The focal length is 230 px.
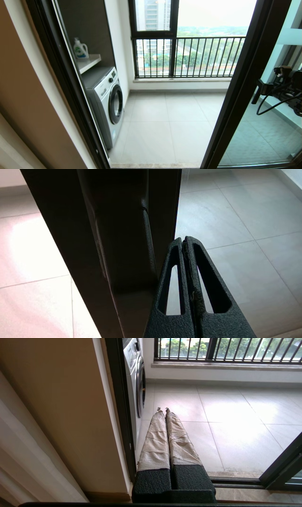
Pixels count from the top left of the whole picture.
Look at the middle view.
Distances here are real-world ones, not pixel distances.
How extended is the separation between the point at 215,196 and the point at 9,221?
1.473 m

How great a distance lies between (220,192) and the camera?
180.8 cm

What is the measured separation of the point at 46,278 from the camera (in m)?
1.337

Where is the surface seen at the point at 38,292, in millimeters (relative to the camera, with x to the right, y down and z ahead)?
(-612, 215, 1280)

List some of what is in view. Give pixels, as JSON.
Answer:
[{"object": "handle", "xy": [149, 240]}]

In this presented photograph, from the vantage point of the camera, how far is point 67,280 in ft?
4.355

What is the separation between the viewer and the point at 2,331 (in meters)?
1.150

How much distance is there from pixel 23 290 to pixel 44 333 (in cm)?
28.7

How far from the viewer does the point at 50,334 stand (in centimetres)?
115.3

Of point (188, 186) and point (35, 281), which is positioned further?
point (188, 186)

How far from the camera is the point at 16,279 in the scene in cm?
132.4

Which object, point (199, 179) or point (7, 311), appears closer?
point (7, 311)

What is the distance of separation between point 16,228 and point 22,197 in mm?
296

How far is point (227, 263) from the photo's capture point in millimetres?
1426

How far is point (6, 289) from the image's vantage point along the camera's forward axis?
1282mm

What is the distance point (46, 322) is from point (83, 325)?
0.610ft

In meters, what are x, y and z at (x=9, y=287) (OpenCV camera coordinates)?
(-0.771, 0.185, 1.292)
